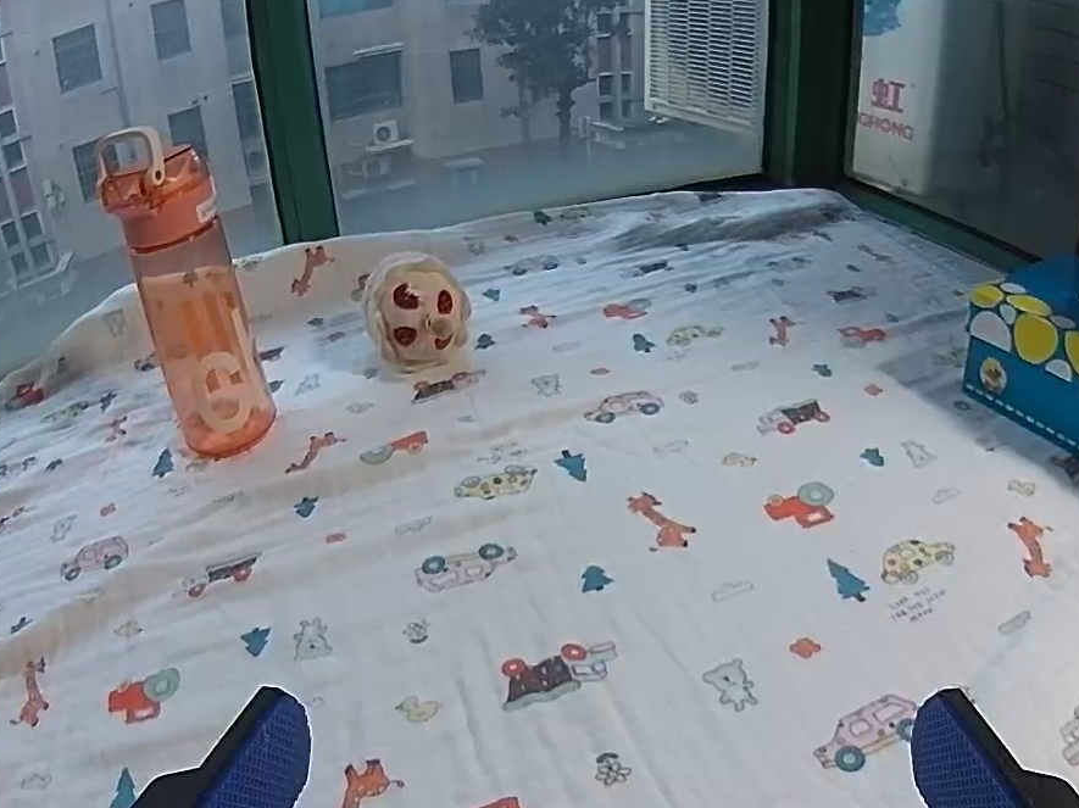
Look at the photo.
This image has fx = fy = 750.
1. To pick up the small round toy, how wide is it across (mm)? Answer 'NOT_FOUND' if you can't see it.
81
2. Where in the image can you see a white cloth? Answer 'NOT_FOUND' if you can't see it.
(559, 551)
